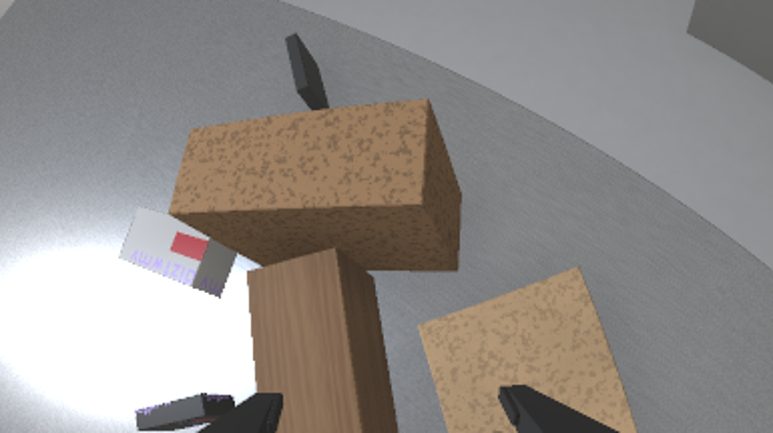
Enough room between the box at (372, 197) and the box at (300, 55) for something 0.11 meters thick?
No.
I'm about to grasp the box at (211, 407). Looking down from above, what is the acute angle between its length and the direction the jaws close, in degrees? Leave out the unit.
14
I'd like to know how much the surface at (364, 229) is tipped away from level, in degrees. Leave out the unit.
90
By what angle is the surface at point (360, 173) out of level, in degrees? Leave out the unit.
0
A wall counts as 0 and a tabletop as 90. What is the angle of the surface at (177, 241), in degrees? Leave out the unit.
90
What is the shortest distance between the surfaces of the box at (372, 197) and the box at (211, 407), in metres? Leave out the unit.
0.10
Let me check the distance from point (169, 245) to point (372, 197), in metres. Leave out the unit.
0.21
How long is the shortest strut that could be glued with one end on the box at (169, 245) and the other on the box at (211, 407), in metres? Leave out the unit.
0.08
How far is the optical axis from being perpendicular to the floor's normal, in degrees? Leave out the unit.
63
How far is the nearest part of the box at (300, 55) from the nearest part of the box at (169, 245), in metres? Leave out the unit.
0.12
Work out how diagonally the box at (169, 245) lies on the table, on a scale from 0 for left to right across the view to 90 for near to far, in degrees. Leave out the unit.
18
